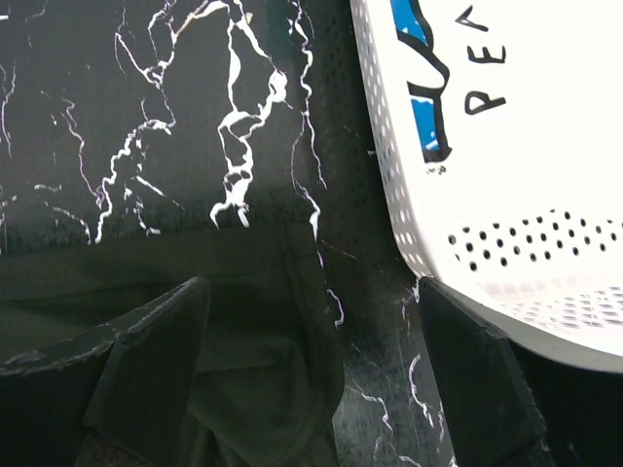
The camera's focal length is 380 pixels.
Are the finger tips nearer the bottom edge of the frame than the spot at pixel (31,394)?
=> no
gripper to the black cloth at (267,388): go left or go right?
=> left
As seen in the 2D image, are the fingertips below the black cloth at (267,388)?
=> no
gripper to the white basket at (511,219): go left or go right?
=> right
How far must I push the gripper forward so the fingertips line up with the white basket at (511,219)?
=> 0.081 m
